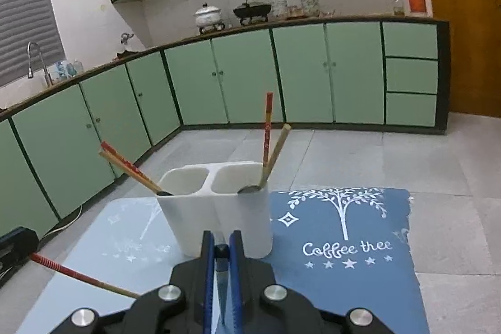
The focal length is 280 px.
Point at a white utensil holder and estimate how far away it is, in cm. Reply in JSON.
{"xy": [206, 201], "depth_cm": 34.2}
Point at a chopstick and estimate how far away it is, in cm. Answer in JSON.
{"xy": [274, 156], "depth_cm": 28.2}
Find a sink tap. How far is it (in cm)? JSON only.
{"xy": [48, 79], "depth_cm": 164.6}
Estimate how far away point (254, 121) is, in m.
2.106
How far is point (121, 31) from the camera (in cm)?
232.6
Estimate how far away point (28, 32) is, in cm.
152.9
